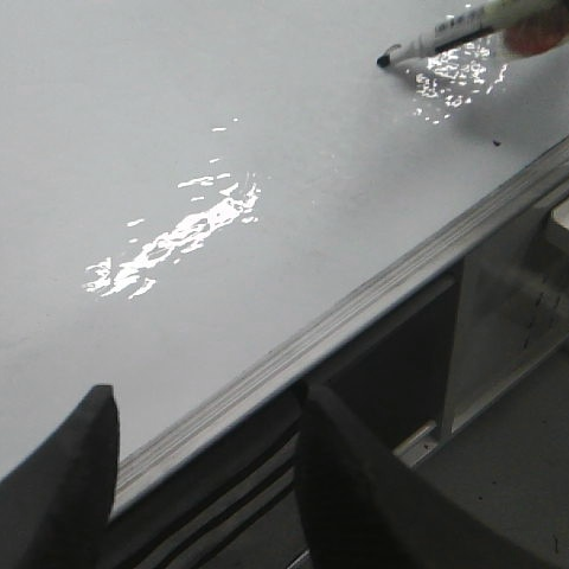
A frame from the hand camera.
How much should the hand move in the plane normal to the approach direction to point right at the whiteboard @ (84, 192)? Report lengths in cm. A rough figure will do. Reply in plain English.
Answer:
In the plane perpendicular to the gripper's axis, the tool must move to align with the whiteboard @ (84, 192) by 6 cm to the left and 0 cm up.
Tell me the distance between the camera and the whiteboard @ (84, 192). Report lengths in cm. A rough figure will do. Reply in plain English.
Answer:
From the lens, the whiteboard @ (84, 192) is about 28 cm away.
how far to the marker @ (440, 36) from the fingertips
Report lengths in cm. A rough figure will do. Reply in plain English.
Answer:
The straight-line distance between the gripper tips and the marker @ (440, 36) is 26 cm.
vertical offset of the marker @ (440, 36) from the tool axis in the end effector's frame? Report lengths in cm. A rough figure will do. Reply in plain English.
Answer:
The gripper's vertical error to the marker @ (440, 36), expressed in its own frame, is 7 cm up.
